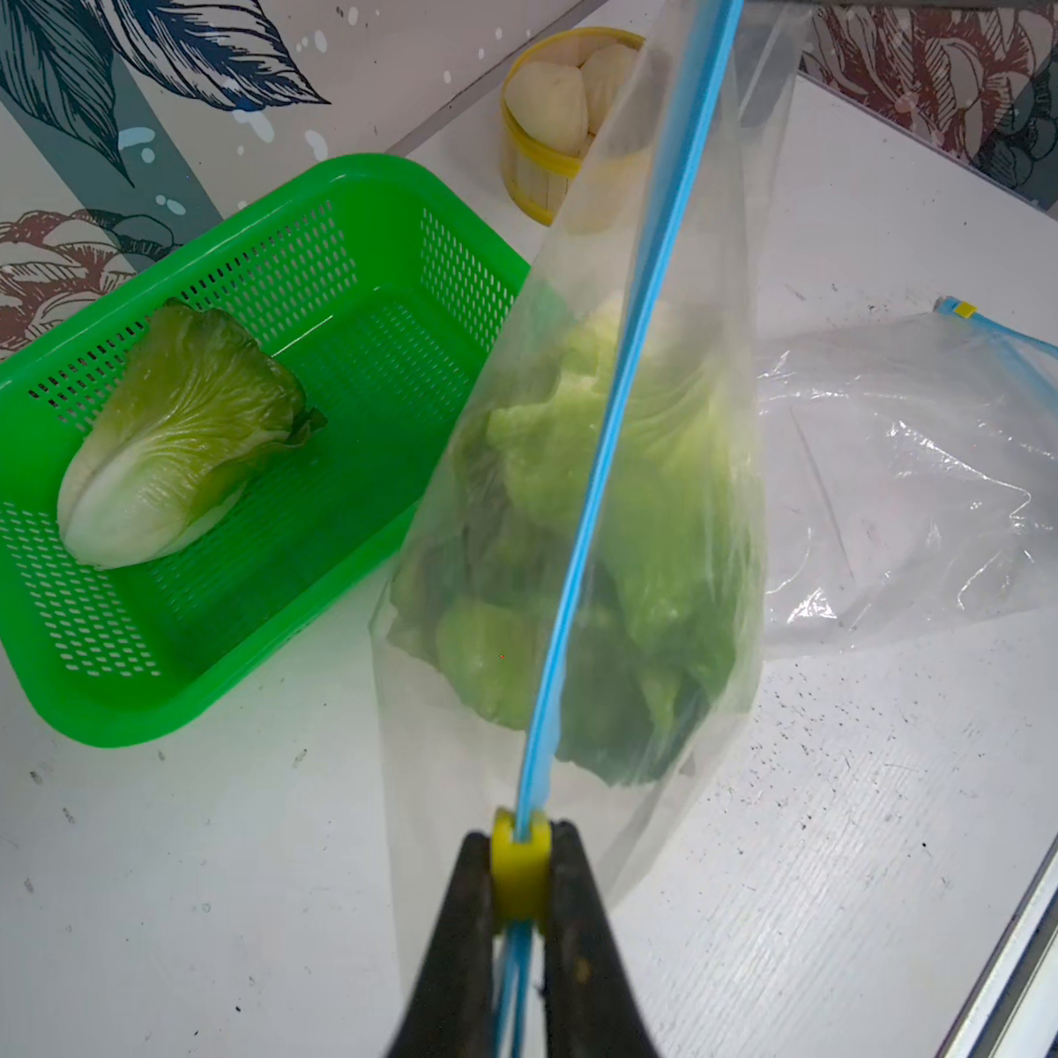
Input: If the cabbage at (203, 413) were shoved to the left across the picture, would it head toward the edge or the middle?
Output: The edge.
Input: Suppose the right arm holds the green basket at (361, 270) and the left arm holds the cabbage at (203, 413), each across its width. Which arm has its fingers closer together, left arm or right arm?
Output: Left arm.
